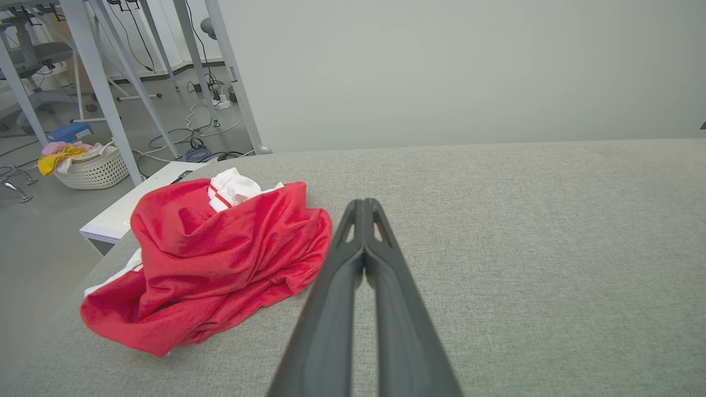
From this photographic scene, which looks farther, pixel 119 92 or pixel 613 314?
pixel 119 92

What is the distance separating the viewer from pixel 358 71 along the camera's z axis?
607 millimetres

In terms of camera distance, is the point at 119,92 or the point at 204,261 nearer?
the point at 204,261

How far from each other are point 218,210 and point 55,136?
153.2cm

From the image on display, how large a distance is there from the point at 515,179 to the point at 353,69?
1.379ft

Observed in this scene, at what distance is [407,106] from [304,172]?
1.183 feet

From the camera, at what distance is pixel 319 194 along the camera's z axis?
0.36 metres

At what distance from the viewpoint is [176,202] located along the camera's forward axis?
0.28 metres

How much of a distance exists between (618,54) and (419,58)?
41.5cm

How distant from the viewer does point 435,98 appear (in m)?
0.63

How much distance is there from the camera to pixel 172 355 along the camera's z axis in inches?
8.54

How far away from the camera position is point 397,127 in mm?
685

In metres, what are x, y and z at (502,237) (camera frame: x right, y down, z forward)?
(0.153, 0.049, 0.272)

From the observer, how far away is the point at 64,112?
200.3 cm

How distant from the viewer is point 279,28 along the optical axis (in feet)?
1.86

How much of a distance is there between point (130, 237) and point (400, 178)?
373mm

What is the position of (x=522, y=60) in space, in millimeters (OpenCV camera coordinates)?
(363, -277, 562)

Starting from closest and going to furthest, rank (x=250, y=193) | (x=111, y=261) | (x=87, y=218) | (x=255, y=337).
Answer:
1. (x=255, y=337)
2. (x=250, y=193)
3. (x=111, y=261)
4. (x=87, y=218)

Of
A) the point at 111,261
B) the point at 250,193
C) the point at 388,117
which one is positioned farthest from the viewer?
the point at 388,117

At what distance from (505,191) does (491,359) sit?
0.20 meters

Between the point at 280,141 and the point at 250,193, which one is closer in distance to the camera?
the point at 250,193

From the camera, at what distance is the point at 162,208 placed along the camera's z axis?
260 millimetres

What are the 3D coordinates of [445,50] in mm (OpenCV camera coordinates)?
(199, -297, 564)
